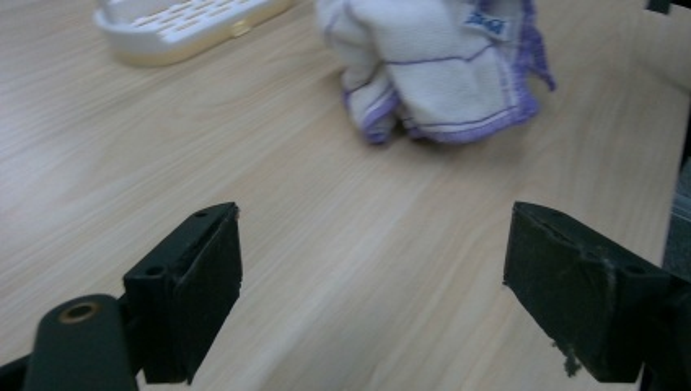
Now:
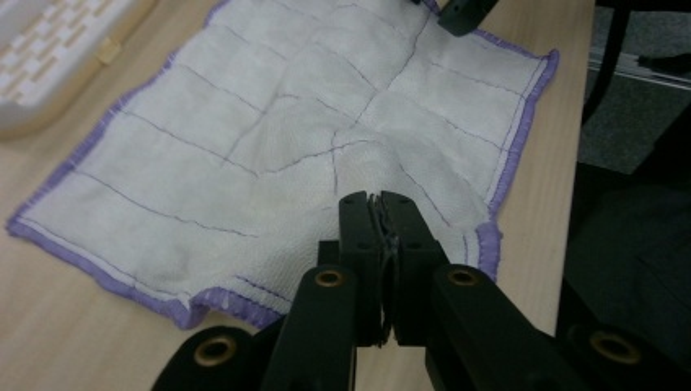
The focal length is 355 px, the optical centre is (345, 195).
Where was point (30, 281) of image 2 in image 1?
[112, 164]
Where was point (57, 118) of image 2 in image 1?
[182, 61]
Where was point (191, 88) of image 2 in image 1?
[299, 67]
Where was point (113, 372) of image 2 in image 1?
hidden
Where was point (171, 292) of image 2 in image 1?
hidden
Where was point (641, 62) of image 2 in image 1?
out of view
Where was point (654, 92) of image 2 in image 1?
out of view
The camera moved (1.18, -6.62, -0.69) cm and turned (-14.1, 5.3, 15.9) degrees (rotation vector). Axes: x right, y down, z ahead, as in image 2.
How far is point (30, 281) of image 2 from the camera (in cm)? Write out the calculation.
Same point in image 1: (112, 164)
Lens distortion: small
Corrected for the turn = (112, 164) rotated by (14.1, -5.3, -15.9) degrees = (41, 147)
Disparity in y = 147 - 281 = -134 px
Pixels from centre = 147 - 195 = -48 px
Depth = (focal length * move down - pixels from centre * move ahead) / disparity = (355 * (-6.62) - (-48) * (-0.69)) / (-134) = (-2350.1 - 33.12) / (-134) = -2383.22 / (-134) = 17.8 cm
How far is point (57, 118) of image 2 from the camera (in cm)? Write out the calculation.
Same point in image 1: (182, 61)
Lens distortion: small
Corrected for the turn = (182, 61) rotated by (14.1, -5.3, -15.9) degrees = (67, 6)
Disparity in y = 6 - 118 = -112 px
Pixels from centre = 6 - 195 = -189 px
Depth = (focal length * move down - pixels from centre * move ahead) / disparity = (355 * (-6.62) - (-189) * (-0.69)) / (-112) = (-2350.1 - 130.41) / (-112) = -2480.51 / (-112) = 22.1 cm
